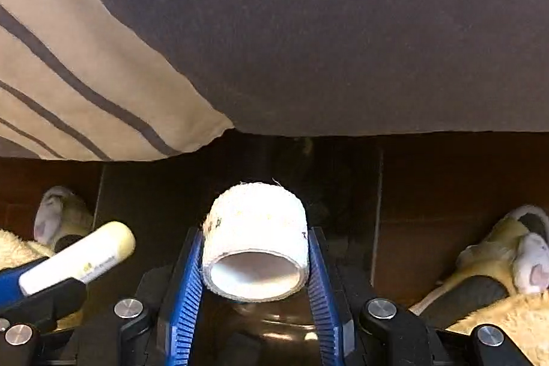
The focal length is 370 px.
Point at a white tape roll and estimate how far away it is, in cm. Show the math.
Location: (254, 245)
Edge pixels: (203, 242), (308, 242)
Size in the image = 308 - 203 = 105 px
Actual size ~ 3.1 cm
Distance = focal length * actual size / size in the image = 370 * 3.1 / 105 = 10.9 cm
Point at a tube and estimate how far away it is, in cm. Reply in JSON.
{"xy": [84, 259], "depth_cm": 16.0}
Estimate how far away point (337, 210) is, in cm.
21.1
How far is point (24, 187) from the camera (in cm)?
59.4
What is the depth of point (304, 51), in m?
0.128
